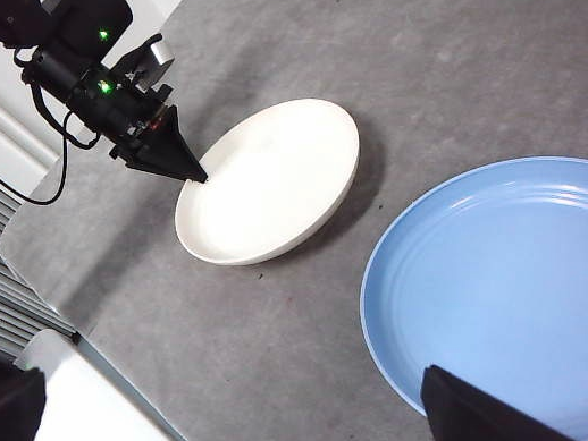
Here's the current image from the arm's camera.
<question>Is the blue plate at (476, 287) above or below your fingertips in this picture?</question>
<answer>above</answer>
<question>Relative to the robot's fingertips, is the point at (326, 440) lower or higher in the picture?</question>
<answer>lower</answer>
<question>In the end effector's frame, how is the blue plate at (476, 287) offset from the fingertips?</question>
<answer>right 16.6cm / down 7.3cm / forward 21.8cm</answer>
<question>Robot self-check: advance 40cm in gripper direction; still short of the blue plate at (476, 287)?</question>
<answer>no</answer>
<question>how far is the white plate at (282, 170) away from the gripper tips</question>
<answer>40.3cm</answer>
